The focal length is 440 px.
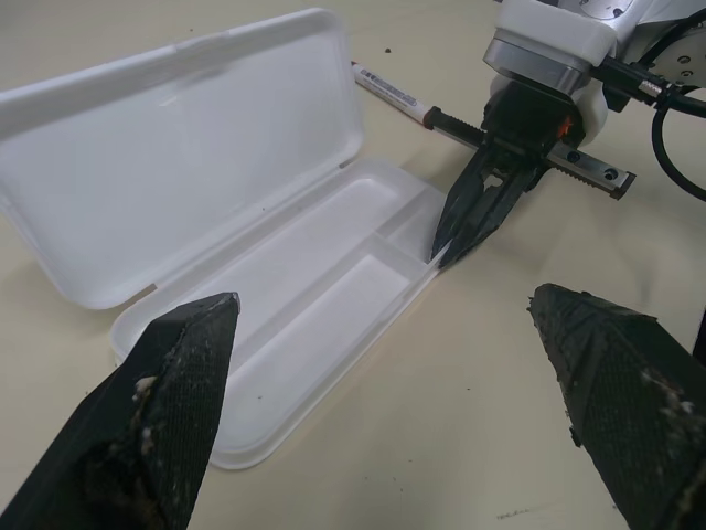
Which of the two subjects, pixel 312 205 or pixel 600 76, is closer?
pixel 600 76

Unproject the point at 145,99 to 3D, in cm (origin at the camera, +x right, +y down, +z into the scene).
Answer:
(-8.8, -7.1, 18.3)

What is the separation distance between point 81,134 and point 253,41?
9.5 centimetres

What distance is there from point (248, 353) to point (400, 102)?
0.844 feet

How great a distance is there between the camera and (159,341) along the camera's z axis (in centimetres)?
7.1

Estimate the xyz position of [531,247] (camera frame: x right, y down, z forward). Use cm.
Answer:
(11.0, -1.2, 26.8)

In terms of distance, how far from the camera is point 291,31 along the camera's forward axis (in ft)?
0.761

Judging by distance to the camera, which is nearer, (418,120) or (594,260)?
(594,260)

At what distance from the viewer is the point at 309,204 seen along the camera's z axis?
0.863 ft

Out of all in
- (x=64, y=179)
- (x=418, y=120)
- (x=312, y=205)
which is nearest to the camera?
(x=64, y=179)

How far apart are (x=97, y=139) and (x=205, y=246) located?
0.226ft

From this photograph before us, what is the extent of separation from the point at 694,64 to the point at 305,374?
24.5cm

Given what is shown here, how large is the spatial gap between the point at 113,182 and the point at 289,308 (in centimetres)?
9.6

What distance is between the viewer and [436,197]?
28.2 centimetres

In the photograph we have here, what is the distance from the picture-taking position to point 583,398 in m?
0.082

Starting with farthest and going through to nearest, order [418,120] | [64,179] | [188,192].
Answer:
[418,120] → [188,192] → [64,179]

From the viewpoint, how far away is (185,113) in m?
0.199

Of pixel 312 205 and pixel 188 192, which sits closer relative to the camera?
pixel 188 192

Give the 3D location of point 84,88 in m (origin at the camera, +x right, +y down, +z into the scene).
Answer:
(-0.102, -0.068, 0.163)

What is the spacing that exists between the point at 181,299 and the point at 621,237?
276 millimetres

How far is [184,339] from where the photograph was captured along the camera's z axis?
0.072 m

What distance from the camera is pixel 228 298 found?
97 millimetres

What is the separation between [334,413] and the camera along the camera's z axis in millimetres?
190
